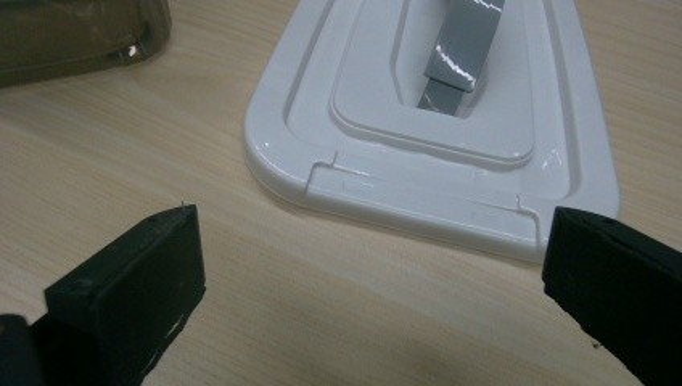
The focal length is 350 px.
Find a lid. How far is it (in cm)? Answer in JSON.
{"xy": [449, 121], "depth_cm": 16.2}
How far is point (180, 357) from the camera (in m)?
0.113
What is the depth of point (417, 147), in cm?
15.5
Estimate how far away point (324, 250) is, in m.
0.137
